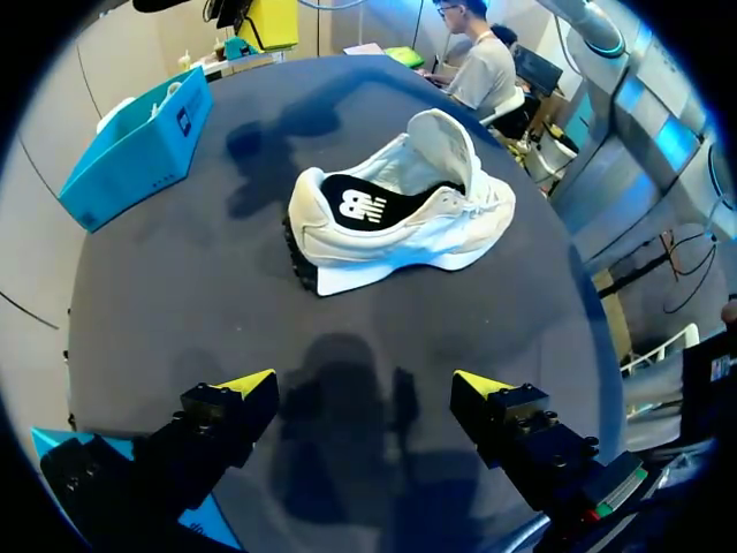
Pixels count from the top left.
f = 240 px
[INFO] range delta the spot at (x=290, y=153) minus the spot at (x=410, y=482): 16.1 cm
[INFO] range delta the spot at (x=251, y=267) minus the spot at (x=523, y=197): -9.5 cm
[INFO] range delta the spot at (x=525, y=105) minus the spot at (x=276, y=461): 127.3 cm
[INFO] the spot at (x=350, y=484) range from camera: 17.7 cm
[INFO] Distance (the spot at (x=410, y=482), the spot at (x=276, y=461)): 13.4 cm
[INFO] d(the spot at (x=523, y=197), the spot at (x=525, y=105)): 222.4 cm
